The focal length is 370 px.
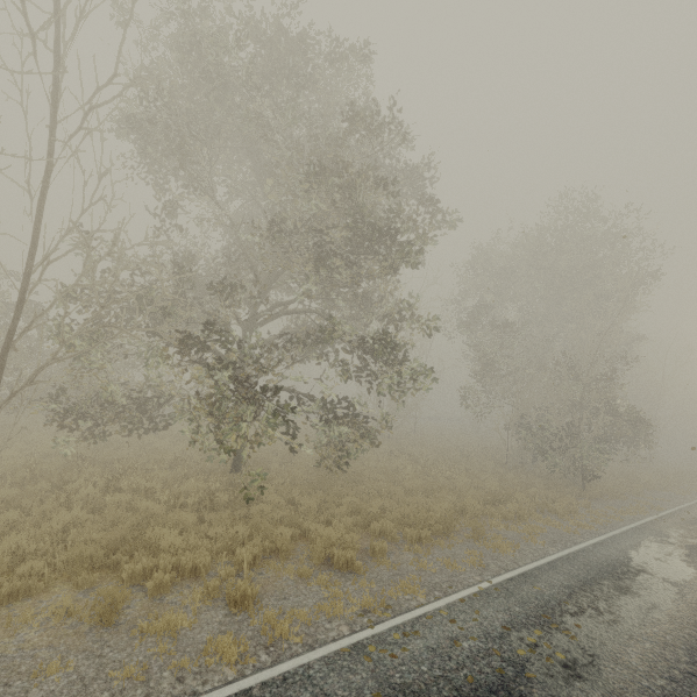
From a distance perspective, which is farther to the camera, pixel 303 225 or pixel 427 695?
pixel 303 225

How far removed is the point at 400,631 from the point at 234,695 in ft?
9.46

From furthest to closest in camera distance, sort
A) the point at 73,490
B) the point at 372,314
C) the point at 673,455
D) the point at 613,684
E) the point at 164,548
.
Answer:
the point at 673,455 > the point at 372,314 > the point at 73,490 > the point at 164,548 > the point at 613,684

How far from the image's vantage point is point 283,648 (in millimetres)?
5694

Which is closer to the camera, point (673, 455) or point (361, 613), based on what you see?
point (361, 613)

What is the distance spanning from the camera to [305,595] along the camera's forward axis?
7.30 metres

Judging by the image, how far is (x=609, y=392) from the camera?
65.3 ft

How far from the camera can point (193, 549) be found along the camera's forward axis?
321 inches

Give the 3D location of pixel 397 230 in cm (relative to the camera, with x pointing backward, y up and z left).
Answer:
(-1025, 322, -134)

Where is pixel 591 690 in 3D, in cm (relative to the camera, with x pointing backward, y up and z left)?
(-540, -496, -352)

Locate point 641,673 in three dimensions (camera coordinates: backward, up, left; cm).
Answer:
(-590, -514, -464)

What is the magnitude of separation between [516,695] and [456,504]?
9865mm

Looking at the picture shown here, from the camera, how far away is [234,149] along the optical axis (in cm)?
1400

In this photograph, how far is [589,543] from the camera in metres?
11.7

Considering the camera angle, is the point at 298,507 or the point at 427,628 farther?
the point at 298,507

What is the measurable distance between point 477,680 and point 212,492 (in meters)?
8.18

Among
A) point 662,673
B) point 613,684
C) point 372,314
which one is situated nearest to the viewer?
point 613,684

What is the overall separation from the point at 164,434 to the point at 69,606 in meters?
14.4

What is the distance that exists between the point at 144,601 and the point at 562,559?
33.7 ft

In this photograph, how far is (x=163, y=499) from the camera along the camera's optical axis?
10.3 m

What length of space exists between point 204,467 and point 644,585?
13853 mm

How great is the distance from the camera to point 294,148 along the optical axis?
11.3 meters

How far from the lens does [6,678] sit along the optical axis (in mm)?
4659
